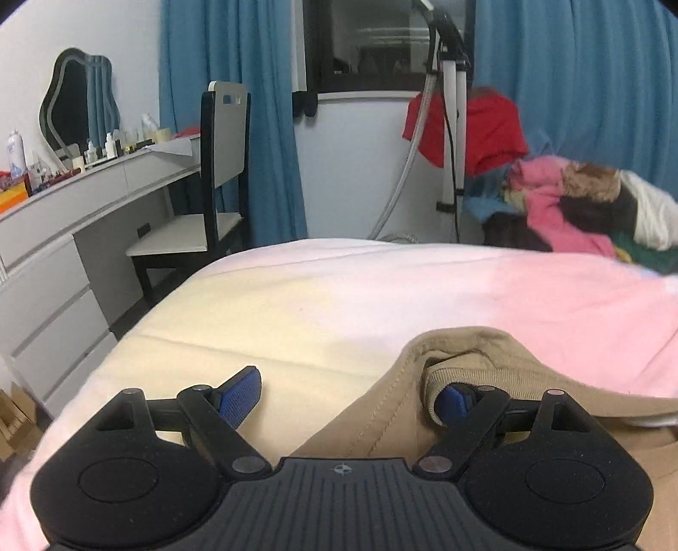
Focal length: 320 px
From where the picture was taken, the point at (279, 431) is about 4.6 inches away.
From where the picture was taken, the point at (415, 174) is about 46.9 inches away.
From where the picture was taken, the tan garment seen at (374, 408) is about 3.9 inches away.
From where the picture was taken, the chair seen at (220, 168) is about 36.2 inches away.
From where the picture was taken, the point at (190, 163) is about 43.5 inches away.
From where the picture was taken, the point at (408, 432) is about 3.9 inches away.
